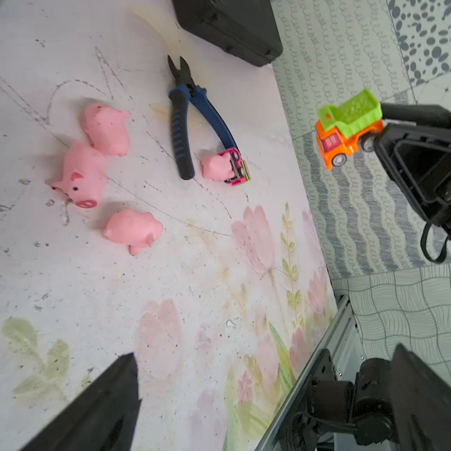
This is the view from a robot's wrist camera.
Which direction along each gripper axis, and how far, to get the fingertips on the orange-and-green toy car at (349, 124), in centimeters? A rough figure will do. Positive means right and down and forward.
(5, -4, 13)
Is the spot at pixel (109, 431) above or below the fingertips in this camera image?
below
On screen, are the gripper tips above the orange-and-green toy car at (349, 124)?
no
